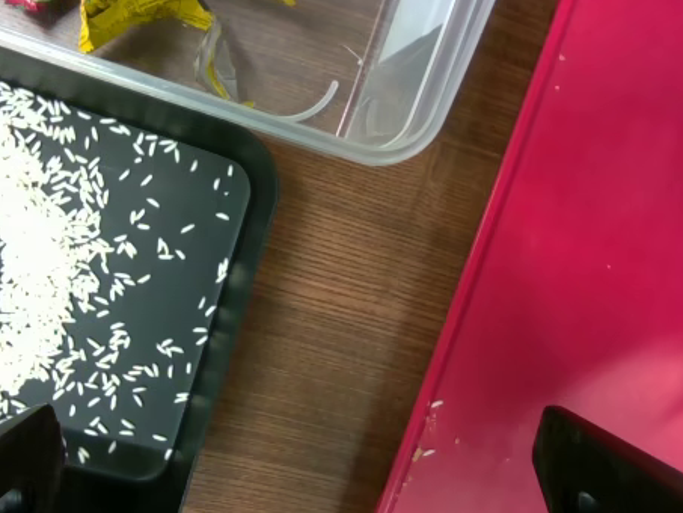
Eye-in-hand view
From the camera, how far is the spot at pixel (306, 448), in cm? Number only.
25.0

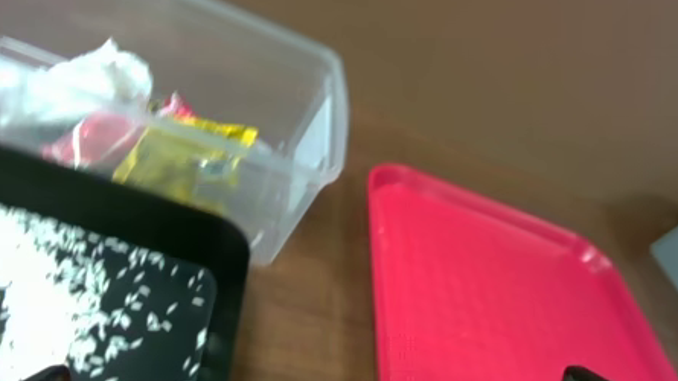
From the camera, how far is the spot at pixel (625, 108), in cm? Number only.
61.0

